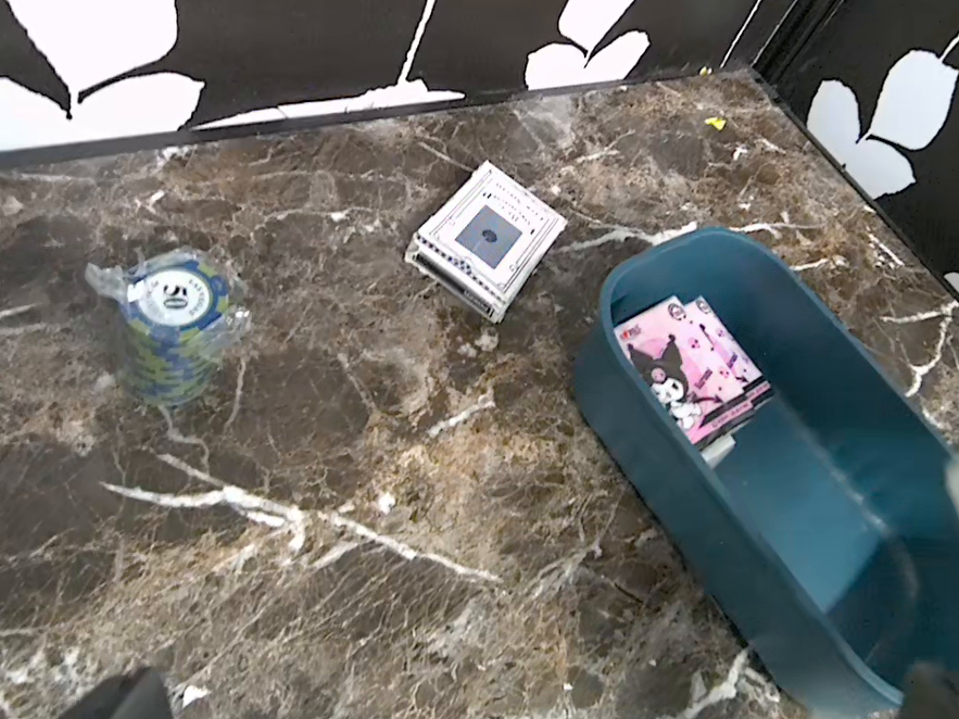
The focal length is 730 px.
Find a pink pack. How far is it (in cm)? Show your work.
Pixel: (699, 368)
Endpoints: (649, 306), (738, 424)
Apparent size = √((738 - 649)² + (424 - 306)²) = 148 px
Actual size ≈ 7.4 cm
Distance from the camera = focal length · actual size / apparent size = 730 · 7.4 / 148 = 36.5 cm
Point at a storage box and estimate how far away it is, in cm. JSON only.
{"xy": [764, 558], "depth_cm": 32.6}
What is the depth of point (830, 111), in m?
0.80
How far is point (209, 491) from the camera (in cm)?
31.0
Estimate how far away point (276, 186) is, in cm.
42.2
